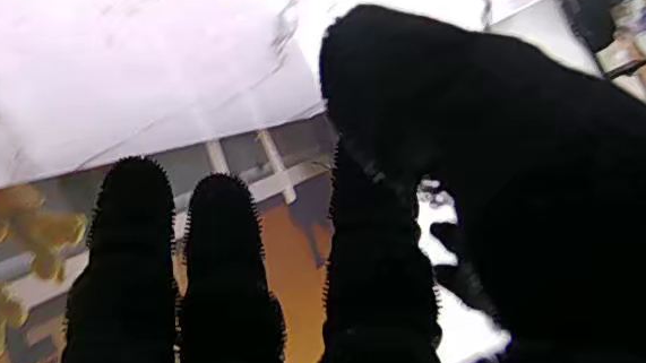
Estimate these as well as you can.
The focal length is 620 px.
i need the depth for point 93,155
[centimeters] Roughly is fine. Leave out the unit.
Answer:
45
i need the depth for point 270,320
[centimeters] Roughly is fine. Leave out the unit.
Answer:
12
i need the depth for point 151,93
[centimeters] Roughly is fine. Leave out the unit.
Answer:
37
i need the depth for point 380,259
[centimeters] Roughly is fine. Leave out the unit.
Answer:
13
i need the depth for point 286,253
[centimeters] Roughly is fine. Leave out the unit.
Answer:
90
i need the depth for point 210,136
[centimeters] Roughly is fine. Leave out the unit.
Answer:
59
